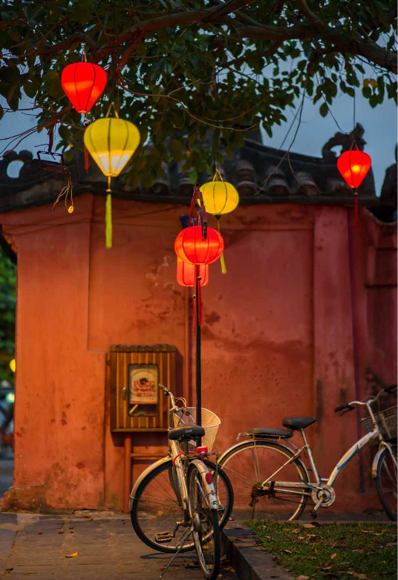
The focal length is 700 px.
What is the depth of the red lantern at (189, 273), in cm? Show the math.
Opposite edges: (176, 273), (208, 273)
Physical size ≈ 33.9 cm
Size in the image = 208 - 176 = 32 px
Depth = focal length · physical size / size in the image = 700 · 33.9 / 32 = 741.6 cm
